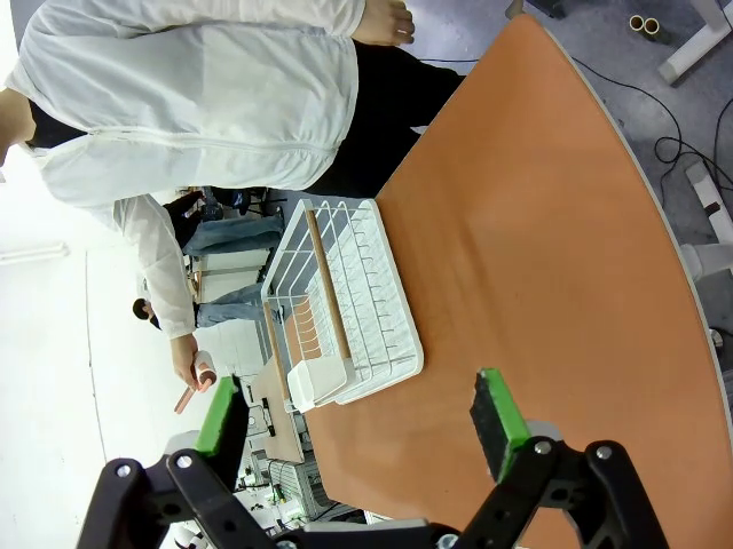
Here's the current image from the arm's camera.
Query: What depth would a depth sensor at the camera report for the table at (x=527, y=229)?
Result: The camera is 43.6 centimetres from the table at (x=527, y=229).
Query: What depth would a depth sensor at the camera report for the spot at (x=269, y=100)?
Result: The camera is 60.0 centimetres from the spot at (x=269, y=100).
Query: What depth would a depth sensor at the camera report for the spot at (x=502, y=328)?
Result: The camera is 48.5 centimetres from the spot at (x=502, y=328).
Query: What depth would a depth sensor at the camera report for the spot at (x=300, y=302)?
Result: The camera is 122.3 centimetres from the spot at (x=300, y=302).
Query: What depth would a depth sensor at the camera report for the spot at (x=88, y=271)?
Result: The camera is 332.6 centimetres from the spot at (x=88, y=271).
